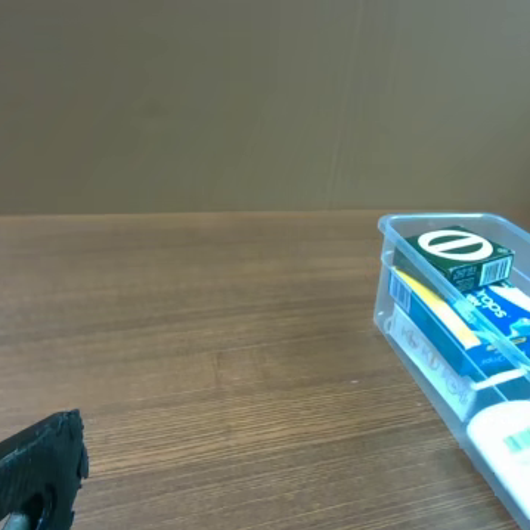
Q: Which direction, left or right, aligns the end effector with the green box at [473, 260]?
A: Right
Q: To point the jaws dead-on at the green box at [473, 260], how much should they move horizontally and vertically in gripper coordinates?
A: Right by 4.4 in, down by 3.0 in
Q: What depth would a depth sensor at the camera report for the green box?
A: 13.7 in
